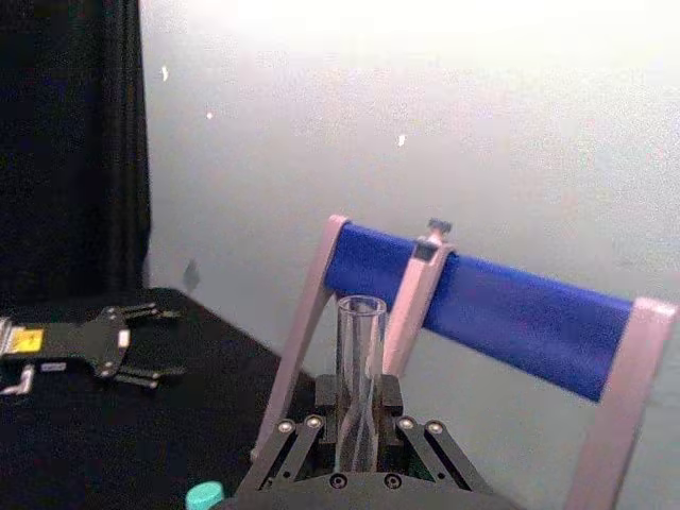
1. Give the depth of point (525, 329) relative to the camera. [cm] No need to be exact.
30
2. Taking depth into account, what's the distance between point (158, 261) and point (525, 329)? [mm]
866
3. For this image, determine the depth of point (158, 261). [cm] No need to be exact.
97
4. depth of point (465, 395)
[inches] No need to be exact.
18
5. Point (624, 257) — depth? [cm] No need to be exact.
35
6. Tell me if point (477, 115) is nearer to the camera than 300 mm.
no
